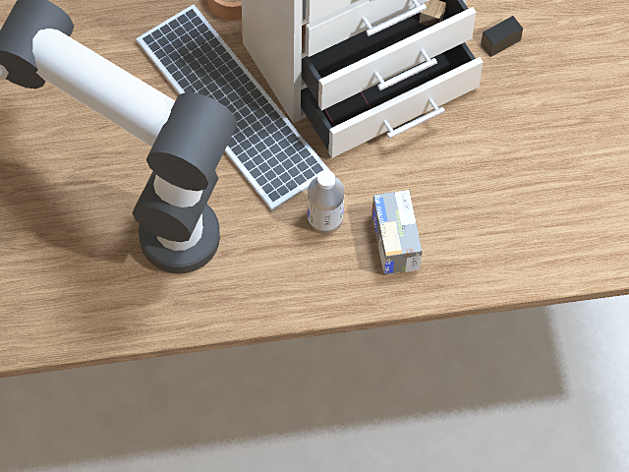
> Determine whether the surface at (100, 416) is located at a distance greater than 6.5 metres from the camera. Answer yes or no.
No
> What's the distance to the keyboard seen at (231, 84) from the camera position (meters)? Round it. Digits only.
3.8
> What is the distance between the block seen at (501, 35) and the keyboard seen at (231, 84), measured point to point (meters)? Round it. Digits only.
0.5
> Could you work out the distance between the surface at (185, 86) and the box seen at (396, 232) (meters)? Round it. Digits only.
0.5
> Depth to the block seen at (501, 35), please. (in meters) Round it. Digits only.
3.9
